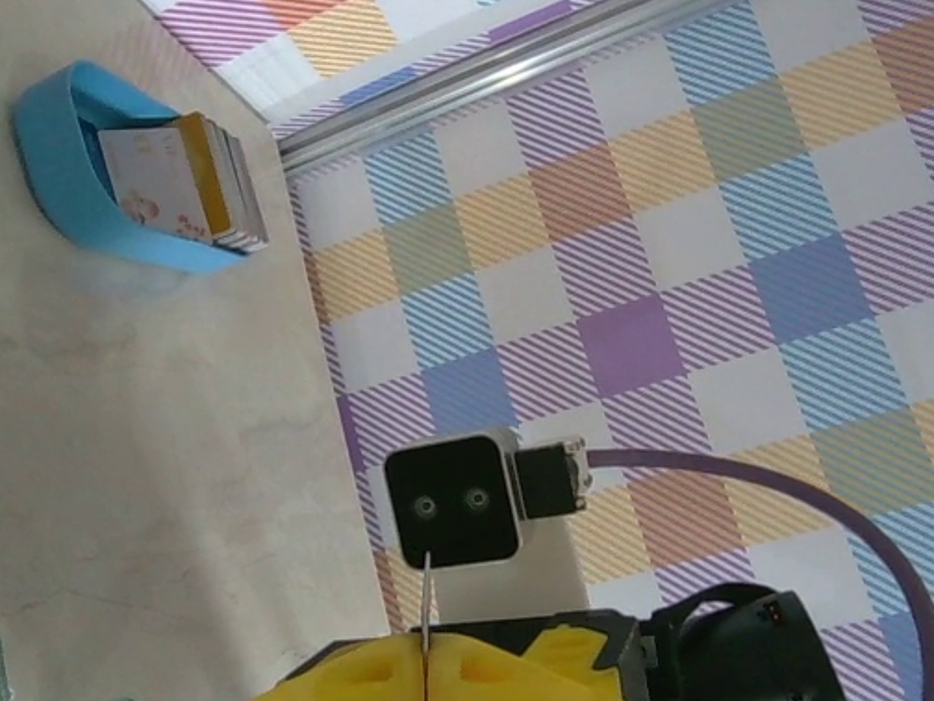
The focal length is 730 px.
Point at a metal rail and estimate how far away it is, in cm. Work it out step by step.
Position in the image: (542, 56)
Edge pixels: (549, 25), (566, 68)
Size in pixels = √((566 − 549)² + (68 − 25)²) = 46 px
Physical size ≈ 4.9 cm
Depth = focal length × physical size / size in pixels = 730 × 4.9 / 46 = 77.8 cm
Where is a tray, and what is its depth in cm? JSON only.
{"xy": [62, 165], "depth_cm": 39.3}
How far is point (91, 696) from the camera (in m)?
0.335
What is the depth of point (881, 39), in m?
0.715
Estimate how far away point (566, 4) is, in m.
0.770
